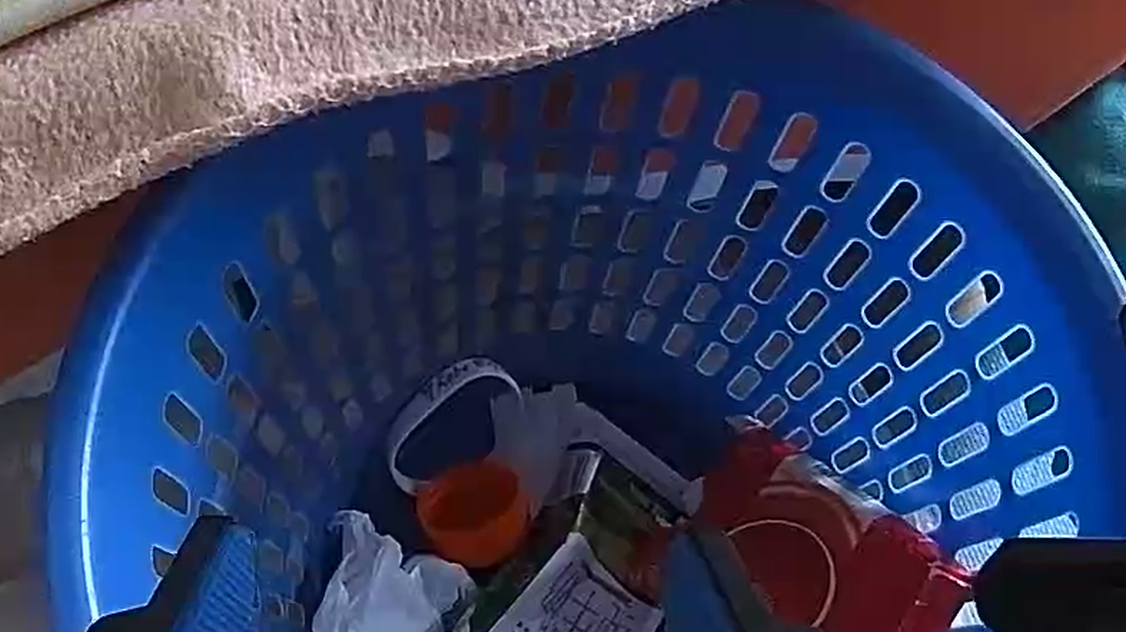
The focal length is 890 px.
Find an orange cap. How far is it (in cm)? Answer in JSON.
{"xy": [478, 508], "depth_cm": 36.4}
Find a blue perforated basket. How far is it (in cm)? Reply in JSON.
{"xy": [879, 215], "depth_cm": 22.8}
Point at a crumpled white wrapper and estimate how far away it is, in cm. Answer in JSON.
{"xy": [378, 629], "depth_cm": 29.3}
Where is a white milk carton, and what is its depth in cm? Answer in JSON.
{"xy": [571, 629], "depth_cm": 32.7}
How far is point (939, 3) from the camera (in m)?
0.194
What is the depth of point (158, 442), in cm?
18.2
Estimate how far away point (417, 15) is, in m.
0.128
